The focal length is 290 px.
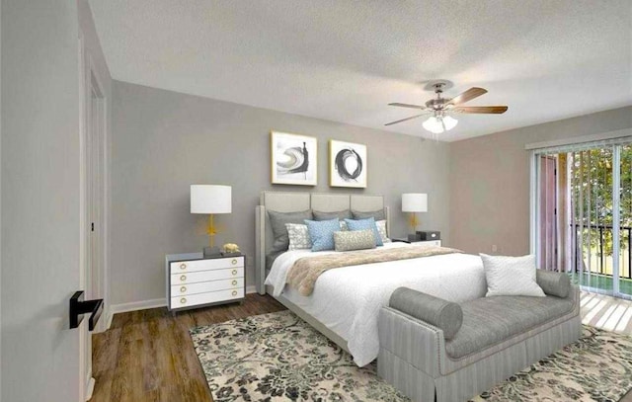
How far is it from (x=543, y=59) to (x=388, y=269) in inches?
93.2

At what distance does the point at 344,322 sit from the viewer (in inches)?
87.0

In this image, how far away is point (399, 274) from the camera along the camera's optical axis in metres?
2.37

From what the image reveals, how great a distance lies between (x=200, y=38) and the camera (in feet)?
7.98

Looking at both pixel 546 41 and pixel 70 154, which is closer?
pixel 70 154

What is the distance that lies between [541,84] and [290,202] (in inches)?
128

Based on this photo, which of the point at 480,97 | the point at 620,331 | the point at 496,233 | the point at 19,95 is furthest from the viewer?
the point at 496,233

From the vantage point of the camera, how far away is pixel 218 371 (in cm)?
210

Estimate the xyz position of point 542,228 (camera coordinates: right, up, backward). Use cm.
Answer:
(371, -45, -483)

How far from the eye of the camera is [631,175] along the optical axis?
3906 millimetres

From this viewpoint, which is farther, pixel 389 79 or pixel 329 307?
pixel 389 79

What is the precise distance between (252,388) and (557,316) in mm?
2356

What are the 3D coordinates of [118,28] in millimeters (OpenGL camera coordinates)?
(-1551, 1354, -2311)

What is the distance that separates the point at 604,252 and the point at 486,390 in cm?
381

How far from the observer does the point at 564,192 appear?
4.52m

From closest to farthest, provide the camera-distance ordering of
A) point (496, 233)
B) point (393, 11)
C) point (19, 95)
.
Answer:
point (19, 95) < point (393, 11) < point (496, 233)

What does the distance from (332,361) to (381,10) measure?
257 cm

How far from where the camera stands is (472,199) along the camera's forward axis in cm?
572

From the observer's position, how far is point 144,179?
134 inches

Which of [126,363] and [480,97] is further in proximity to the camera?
[480,97]

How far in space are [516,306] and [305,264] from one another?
5.71 feet

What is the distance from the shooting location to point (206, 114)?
12.4 ft

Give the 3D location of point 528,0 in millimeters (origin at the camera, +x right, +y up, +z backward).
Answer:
(1400, 1319, -1940)
